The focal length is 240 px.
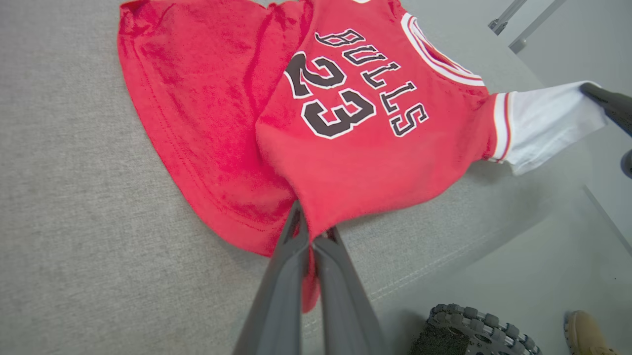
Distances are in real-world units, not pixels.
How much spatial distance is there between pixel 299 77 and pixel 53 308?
0.251 m

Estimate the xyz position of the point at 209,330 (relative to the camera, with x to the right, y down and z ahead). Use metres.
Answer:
(-0.070, 0.094, 0.156)

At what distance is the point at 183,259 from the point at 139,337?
0.169ft

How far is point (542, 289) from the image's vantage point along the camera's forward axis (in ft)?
2.161

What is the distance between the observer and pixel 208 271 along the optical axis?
16.5 centimetres

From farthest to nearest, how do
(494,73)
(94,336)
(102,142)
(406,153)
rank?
(494,73)
(406,153)
(102,142)
(94,336)

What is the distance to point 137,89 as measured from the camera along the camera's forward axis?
0.614 ft

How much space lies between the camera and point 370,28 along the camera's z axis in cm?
31.4

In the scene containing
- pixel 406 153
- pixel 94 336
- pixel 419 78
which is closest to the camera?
pixel 94 336

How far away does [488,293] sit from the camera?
23.35 inches

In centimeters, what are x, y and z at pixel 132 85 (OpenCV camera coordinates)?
(-14.8, -8.4, 18.7)

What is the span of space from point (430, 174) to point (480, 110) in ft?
0.417

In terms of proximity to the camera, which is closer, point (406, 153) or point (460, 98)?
point (406, 153)

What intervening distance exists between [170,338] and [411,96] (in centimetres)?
31.9

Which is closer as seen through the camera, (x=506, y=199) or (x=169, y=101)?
(x=169, y=101)

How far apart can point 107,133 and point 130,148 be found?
0.067 feet

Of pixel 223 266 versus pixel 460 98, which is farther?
pixel 460 98

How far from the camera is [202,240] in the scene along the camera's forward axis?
0.169 m

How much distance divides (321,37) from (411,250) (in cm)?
25.7

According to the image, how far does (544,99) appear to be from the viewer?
25.0 cm

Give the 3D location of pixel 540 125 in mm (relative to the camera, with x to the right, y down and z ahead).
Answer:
(238, -68, 245)

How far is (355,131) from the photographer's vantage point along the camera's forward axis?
237 mm

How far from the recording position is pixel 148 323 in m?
0.146
